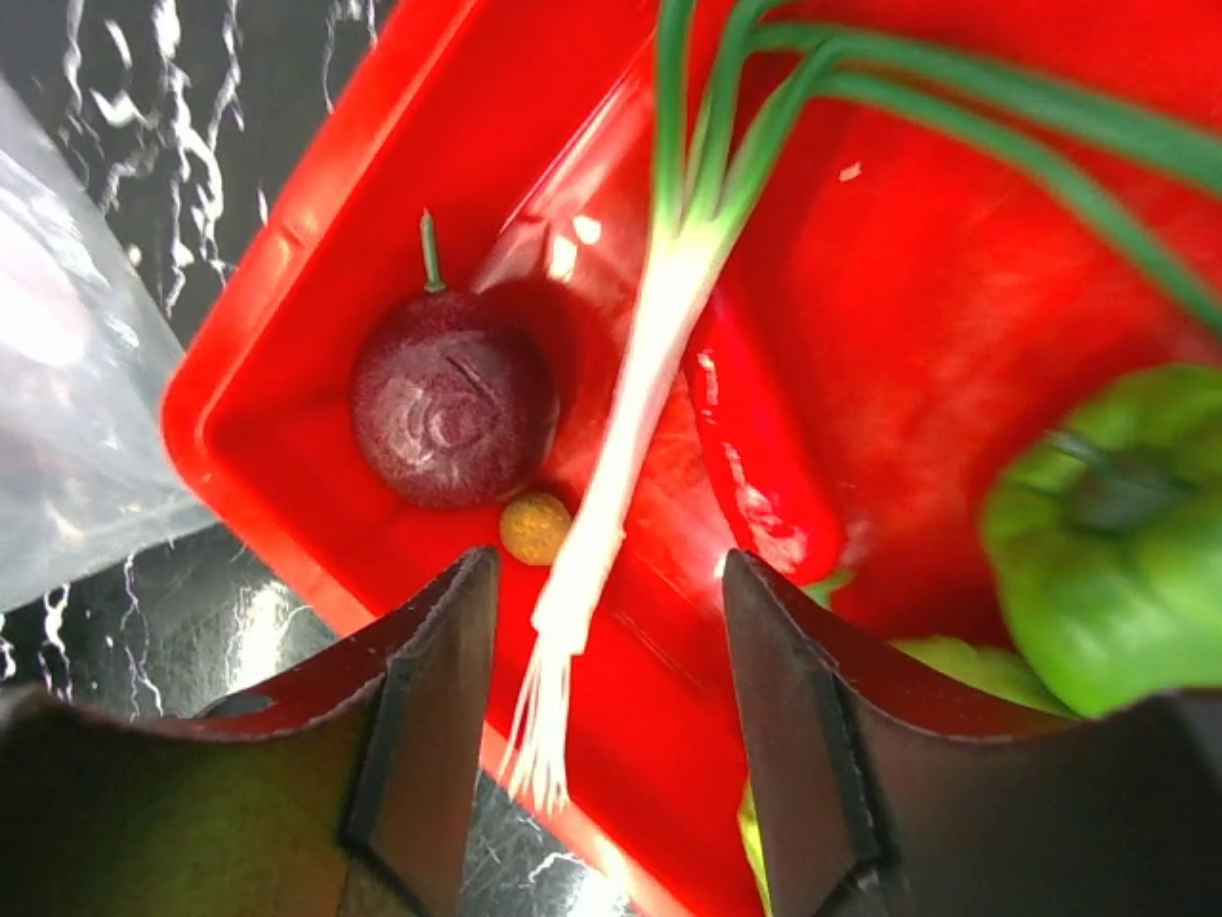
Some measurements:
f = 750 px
Query: If you edit the photo so the green pepper at <1100, 530> and the dark red fruit at <455, 409> trade places, would the dark red fruit at <455, 409> then be on the left or right of the green pepper at <1100, 530>?
Result: Right.
Query: In a horizontally flipped copy of this image, which side of the dark red fruit at <455, 409> would the green pepper at <1100, 530> be on, left or right?
Result: Left.
